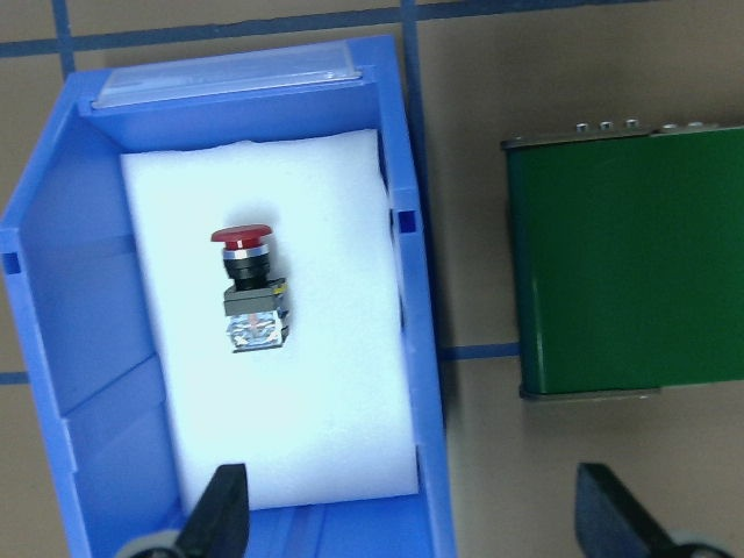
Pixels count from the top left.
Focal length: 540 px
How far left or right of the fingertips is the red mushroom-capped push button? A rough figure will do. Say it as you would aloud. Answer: left: ninety-four millimetres
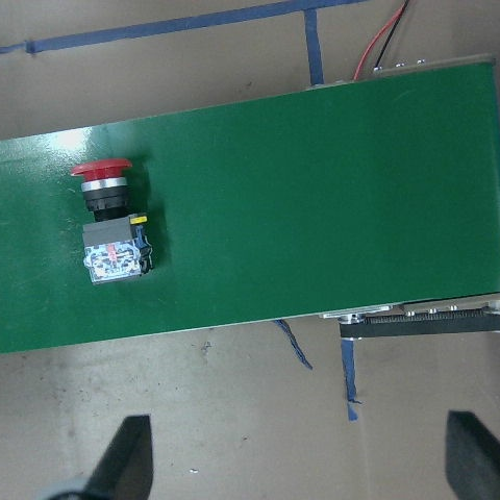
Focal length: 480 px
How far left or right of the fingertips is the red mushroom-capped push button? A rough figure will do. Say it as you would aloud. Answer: left: one hundred sixteen millimetres
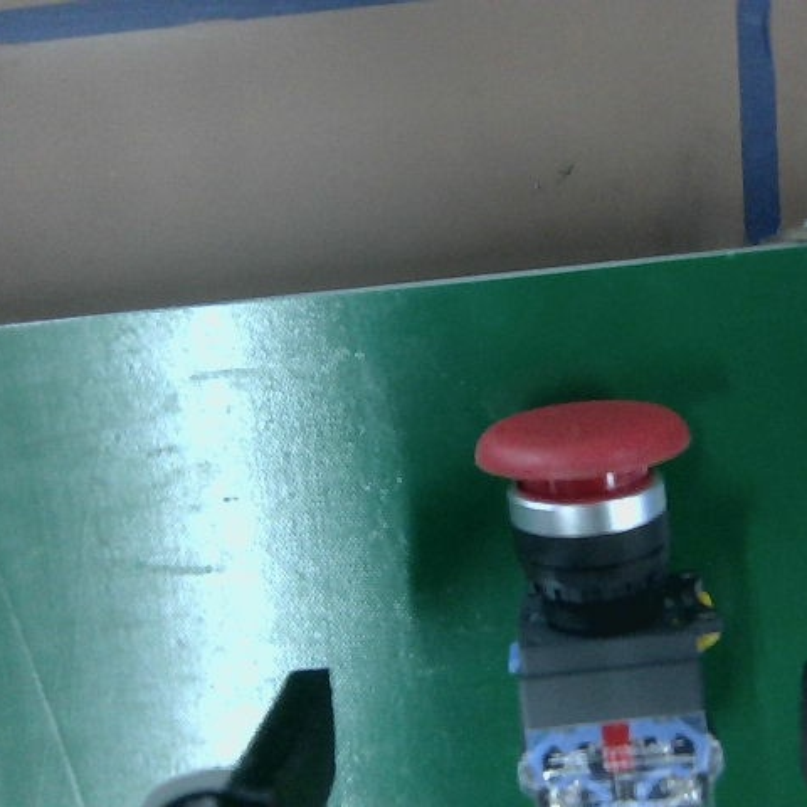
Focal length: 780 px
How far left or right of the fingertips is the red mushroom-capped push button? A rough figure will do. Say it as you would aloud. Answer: right: four millimetres
